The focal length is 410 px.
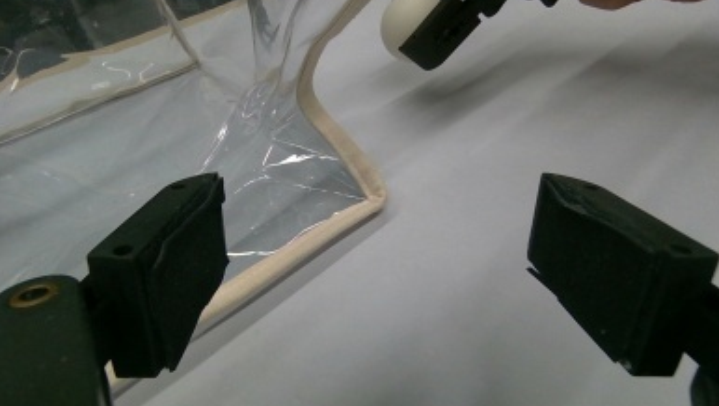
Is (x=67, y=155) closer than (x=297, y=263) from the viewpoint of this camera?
No

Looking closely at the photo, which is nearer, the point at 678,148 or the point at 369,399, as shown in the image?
the point at 369,399

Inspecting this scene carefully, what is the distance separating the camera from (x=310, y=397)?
5.40 inches

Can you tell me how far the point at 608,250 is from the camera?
0.255ft

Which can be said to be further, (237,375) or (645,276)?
(237,375)

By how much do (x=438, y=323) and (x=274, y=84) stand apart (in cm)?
22.0

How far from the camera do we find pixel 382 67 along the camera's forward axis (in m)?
0.305

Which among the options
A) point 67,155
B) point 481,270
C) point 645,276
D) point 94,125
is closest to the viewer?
point 645,276

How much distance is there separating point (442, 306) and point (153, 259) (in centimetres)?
11.5

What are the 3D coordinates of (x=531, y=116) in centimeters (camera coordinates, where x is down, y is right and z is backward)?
(-5.2, 10.3, -24.3)

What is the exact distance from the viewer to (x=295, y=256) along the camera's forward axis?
0.168m

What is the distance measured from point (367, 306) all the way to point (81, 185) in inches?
7.45

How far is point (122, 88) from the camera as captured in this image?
317mm

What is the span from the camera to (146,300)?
0.224 feet

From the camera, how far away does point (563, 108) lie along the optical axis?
245 millimetres

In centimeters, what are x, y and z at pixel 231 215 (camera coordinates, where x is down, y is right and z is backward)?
(0.6, -6.5, -20.4)

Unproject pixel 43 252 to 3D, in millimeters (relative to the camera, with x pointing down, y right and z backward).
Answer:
(25, -157, -196)

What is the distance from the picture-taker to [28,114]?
0.301 m

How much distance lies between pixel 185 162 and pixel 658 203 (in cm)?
24.8

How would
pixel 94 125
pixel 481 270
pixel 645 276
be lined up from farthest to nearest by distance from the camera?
pixel 94 125 → pixel 481 270 → pixel 645 276

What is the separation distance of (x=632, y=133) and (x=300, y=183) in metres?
0.184

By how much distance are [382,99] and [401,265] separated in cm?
13.7

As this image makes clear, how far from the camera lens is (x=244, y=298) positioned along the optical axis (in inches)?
6.22
